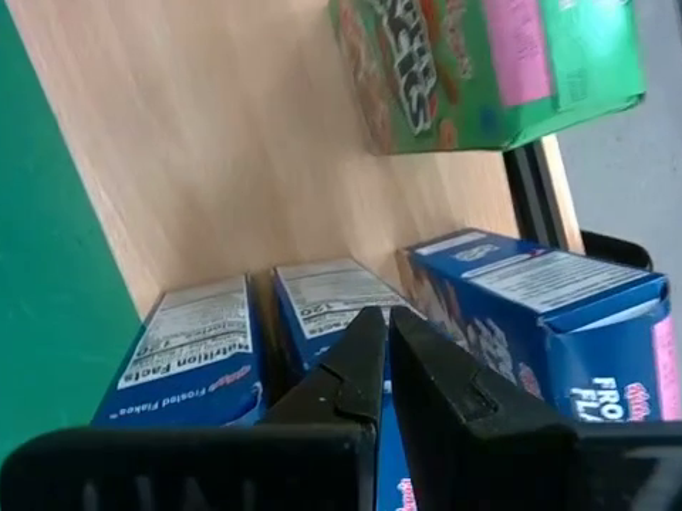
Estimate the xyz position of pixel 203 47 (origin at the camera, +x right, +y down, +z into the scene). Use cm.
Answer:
(-5.9, -9.0, 20.2)

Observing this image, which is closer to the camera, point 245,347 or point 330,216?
point 245,347

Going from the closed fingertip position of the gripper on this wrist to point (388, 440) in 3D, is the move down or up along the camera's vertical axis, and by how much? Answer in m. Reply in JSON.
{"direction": "down", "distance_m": 0.026}

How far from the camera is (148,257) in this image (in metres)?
0.21

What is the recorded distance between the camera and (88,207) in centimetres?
24.3

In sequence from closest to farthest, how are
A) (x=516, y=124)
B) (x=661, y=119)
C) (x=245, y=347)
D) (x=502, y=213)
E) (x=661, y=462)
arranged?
(x=661, y=462), (x=516, y=124), (x=245, y=347), (x=502, y=213), (x=661, y=119)

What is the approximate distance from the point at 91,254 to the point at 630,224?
55.98 inches

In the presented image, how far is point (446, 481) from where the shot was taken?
65 mm

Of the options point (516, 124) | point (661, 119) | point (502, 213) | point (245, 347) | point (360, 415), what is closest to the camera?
point (360, 415)

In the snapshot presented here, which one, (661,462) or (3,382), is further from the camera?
(3,382)

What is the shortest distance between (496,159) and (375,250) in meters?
0.08

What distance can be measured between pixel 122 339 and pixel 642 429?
0.27 metres

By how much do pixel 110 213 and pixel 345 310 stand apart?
12.1 cm

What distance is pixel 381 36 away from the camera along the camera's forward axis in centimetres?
16.2

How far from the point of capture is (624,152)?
1.25 metres

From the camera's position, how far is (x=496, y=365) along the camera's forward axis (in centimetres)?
15.6

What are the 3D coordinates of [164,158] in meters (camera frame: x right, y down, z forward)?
(-0.078, -0.043, 0.207)

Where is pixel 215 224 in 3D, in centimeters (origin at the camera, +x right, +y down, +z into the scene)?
(-5.8, -1.4, 21.6)

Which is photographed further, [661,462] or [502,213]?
[502,213]

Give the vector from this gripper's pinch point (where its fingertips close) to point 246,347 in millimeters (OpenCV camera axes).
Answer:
(-39, 7, 22)

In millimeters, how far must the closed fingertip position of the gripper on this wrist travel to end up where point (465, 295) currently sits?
66

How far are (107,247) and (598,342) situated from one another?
23.2 centimetres

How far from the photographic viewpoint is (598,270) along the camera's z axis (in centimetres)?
14.3

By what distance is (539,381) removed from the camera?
132 millimetres

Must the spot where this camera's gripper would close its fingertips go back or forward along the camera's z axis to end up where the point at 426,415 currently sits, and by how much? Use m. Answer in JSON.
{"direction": "back", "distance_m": 0.036}

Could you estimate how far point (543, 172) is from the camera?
0.28 meters
